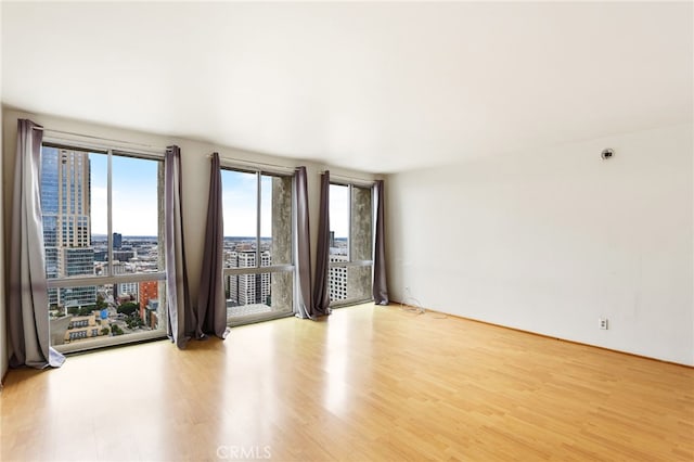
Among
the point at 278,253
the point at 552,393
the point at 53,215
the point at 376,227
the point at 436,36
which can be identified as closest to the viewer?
the point at 436,36

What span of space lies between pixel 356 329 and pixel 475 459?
2.86 meters

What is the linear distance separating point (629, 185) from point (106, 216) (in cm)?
613

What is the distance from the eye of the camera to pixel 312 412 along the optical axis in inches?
99.5

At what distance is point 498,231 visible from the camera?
5.07m

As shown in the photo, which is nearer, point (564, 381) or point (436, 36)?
point (436, 36)

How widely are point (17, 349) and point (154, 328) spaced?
1.25m

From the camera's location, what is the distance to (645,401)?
278 cm

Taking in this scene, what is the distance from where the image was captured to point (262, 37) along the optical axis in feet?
6.62

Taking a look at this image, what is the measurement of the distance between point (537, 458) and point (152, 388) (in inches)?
118

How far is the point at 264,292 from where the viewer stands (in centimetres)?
527

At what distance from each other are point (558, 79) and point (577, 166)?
222 centimetres

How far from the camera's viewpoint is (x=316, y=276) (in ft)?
18.4

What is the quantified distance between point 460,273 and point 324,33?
4543 millimetres

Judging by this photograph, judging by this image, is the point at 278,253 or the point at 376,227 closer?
the point at 278,253

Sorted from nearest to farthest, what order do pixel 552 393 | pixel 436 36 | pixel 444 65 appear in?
pixel 436 36
pixel 444 65
pixel 552 393

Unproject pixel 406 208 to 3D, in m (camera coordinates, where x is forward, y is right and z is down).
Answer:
(6.43, 1.14, -0.43)

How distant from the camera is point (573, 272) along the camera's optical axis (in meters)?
4.32

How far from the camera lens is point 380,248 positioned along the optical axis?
21.3 ft

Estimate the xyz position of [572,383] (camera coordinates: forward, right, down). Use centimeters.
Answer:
(311, 211, 143)

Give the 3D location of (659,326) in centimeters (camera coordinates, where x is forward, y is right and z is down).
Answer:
(370, 348, 107)

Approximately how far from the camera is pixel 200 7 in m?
1.74

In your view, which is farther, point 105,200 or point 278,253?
point 278,253
